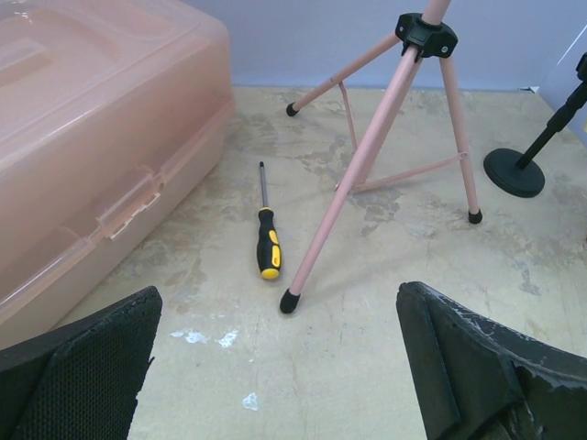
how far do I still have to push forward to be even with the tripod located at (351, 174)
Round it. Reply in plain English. Along the gripper's pointing direction, the tripod located at (351, 174) lies ahead of the fingertips by 23 centimeters.
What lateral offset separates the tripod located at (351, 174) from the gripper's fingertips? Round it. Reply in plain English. The lateral shift required before the jaws line up with the tripod located at (351, 174) is 6 centimeters to the right.
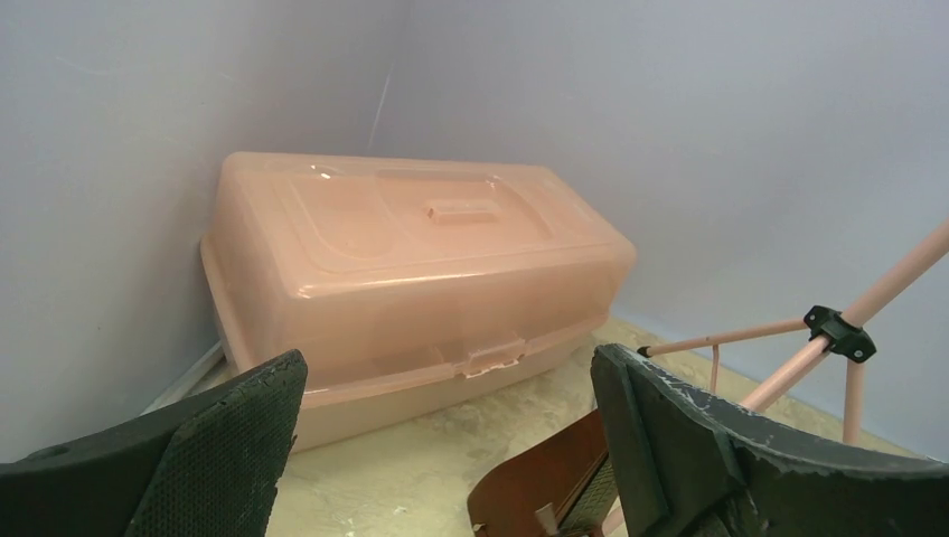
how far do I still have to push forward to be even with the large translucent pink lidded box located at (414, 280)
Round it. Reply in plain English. Along the gripper's pointing direction, the large translucent pink lidded box lies ahead of the fingertips by 16 centimeters.
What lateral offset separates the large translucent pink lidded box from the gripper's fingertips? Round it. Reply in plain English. The lateral shift required before the jaws line up with the large translucent pink lidded box is 4 centimeters to the left.
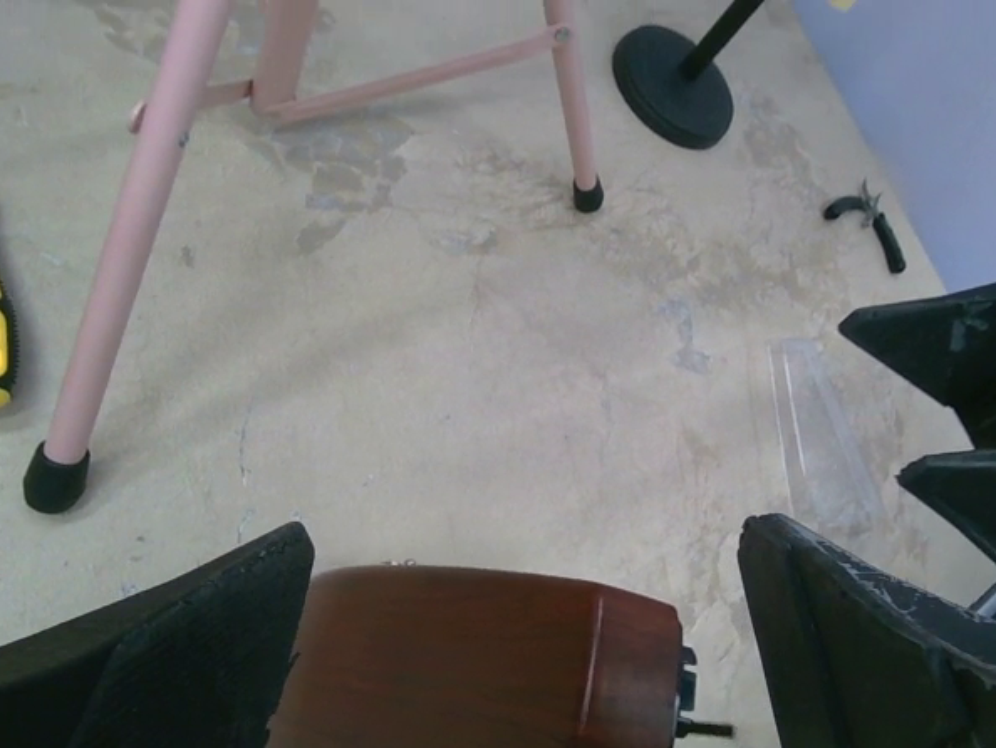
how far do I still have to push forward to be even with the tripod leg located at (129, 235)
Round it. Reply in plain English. Along the gripper's pointing direction, the tripod leg located at (129, 235) lies ahead of the fingertips by 11 centimeters.
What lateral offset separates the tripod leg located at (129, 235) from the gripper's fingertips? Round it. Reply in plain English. The lateral shift required before the jaws line up with the tripod leg located at (129, 235) is 13 centimeters to the left.
